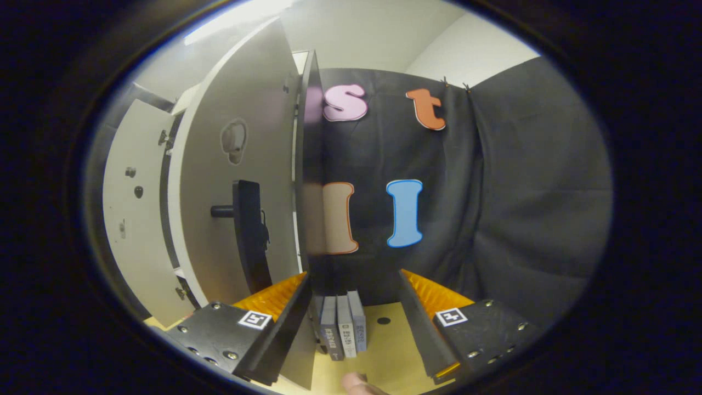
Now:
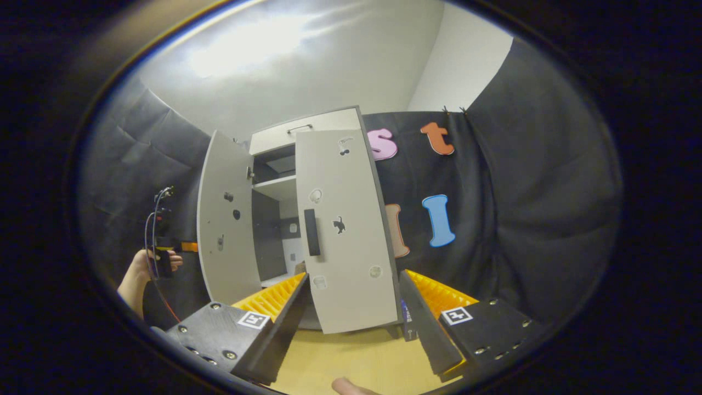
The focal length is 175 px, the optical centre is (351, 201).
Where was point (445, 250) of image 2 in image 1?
[405, 253]
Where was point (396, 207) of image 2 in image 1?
[348, 187]
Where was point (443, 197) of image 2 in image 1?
[417, 184]
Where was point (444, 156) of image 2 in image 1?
[430, 131]
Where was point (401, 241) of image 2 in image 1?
[348, 233]
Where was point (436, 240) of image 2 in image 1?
[396, 239]
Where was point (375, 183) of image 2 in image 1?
[297, 154]
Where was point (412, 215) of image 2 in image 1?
[370, 201]
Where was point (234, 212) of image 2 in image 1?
[136, 189]
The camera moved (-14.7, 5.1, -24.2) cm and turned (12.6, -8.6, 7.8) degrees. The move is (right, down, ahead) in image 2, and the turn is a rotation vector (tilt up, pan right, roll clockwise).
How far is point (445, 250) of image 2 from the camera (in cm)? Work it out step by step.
Match in image 1: (405, 253)
Lens distortion: too large to triangulate
Depth ≈ 84.5 cm
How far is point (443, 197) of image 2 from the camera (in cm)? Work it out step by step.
Match in image 1: (417, 184)
Lens distortion: too large to triangulate
Depth ≈ 90.3 cm
